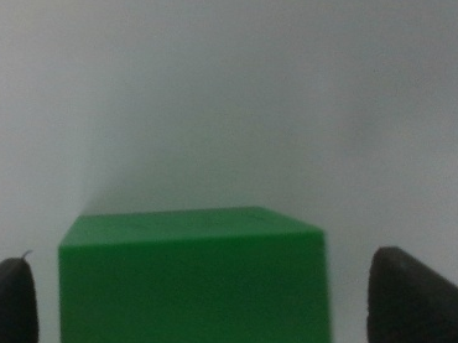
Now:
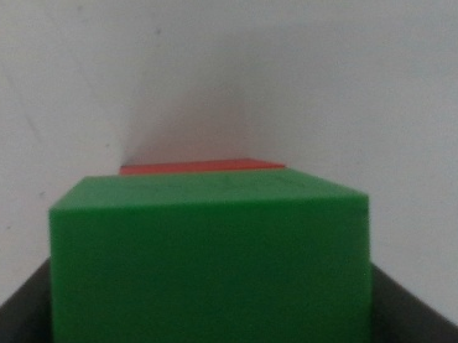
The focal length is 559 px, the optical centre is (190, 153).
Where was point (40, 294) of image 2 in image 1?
on the gripper
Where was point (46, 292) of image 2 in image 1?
on the gripper
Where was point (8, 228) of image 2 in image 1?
out of view
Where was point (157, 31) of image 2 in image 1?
out of view
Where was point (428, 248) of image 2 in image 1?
out of view
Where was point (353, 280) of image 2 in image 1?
on the gripper
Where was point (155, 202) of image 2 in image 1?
on the gripper
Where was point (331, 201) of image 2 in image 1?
on the gripper
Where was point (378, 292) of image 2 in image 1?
on the gripper
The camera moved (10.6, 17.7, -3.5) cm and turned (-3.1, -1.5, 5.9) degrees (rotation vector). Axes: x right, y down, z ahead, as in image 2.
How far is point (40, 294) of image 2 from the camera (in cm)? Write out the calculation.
Match in image 1: it moves with the camera, so can't triangulate
Depth ≈ 9.6 cm
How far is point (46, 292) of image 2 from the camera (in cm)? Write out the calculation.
Match in image 1: it moves with the camera, so can't triangulate
Depth ≈ 9.7 cm
